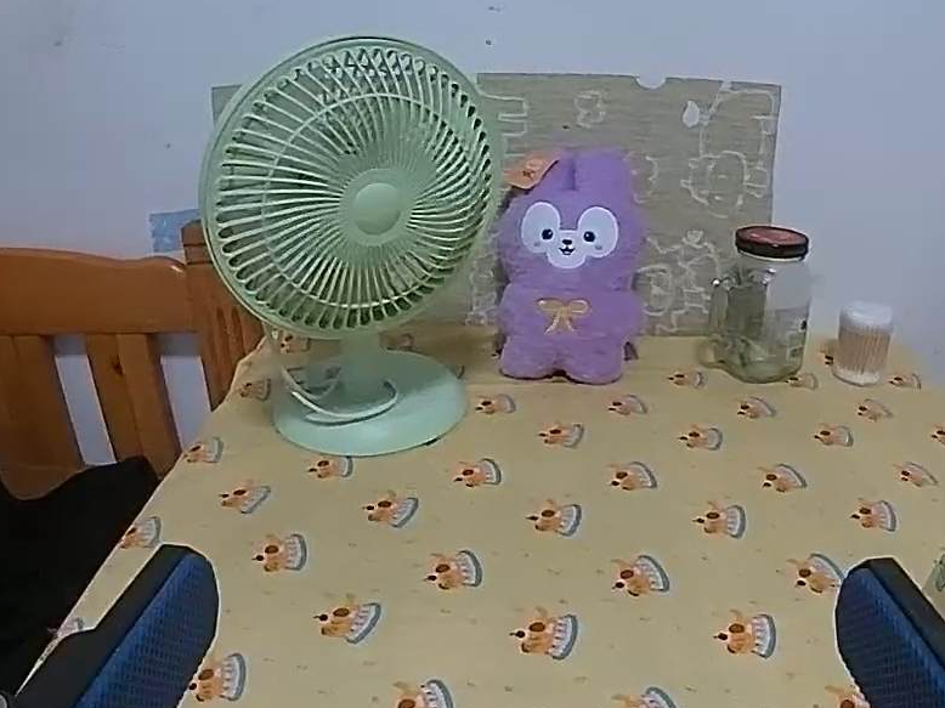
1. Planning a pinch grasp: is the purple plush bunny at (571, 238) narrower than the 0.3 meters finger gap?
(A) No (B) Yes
B
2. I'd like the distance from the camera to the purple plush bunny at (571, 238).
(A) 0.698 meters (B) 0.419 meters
A
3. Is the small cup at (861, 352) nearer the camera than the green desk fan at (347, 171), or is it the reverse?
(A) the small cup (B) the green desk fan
B
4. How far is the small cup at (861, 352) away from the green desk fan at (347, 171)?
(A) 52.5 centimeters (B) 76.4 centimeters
A
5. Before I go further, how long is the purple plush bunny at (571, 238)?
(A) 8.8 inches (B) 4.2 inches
A
